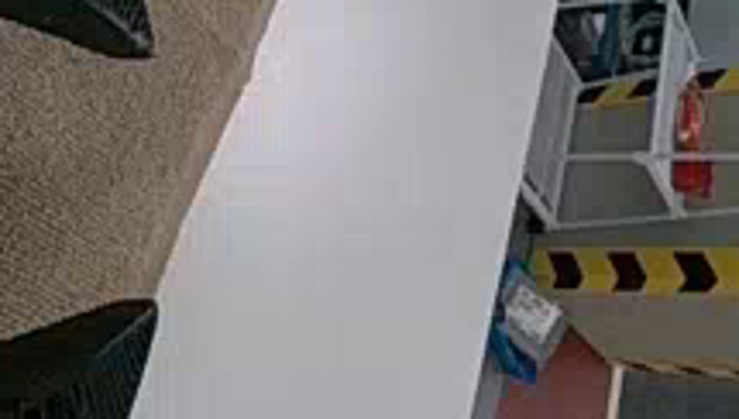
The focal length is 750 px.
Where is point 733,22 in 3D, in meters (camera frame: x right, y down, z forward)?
(1.152, -0.592, 2.250)

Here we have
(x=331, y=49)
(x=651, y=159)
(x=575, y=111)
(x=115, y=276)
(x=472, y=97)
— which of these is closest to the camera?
(x=115, y=276)

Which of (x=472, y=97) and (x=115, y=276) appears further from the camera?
(x=472, y=97)

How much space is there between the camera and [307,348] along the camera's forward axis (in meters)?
0.320

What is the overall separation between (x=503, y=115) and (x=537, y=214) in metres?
1.865

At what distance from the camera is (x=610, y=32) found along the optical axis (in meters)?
2.537

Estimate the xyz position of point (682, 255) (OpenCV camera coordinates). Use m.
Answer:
(0.860, 0.128, 1.996)

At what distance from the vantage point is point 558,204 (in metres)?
2.297

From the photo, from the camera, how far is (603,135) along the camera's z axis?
2334mm

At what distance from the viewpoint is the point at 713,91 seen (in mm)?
2187

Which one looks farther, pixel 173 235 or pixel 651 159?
pixel 651 159

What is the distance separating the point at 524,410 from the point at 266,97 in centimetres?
210.4

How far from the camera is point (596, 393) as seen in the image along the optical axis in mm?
2732

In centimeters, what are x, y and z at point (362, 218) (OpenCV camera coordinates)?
(-0.3, 0.4, 35.1)

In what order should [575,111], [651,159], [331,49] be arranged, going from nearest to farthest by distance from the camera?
[331,49]
[651,159]
[575,111]

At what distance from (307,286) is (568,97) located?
2.205 m

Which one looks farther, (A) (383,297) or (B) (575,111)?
(B) (575,111)

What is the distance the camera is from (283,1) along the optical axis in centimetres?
31.8

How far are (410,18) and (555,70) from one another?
2035 millimetres

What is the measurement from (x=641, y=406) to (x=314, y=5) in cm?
320.0

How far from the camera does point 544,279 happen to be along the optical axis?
7.421 ft

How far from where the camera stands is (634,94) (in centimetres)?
233.0

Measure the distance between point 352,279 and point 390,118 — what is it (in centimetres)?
8.4
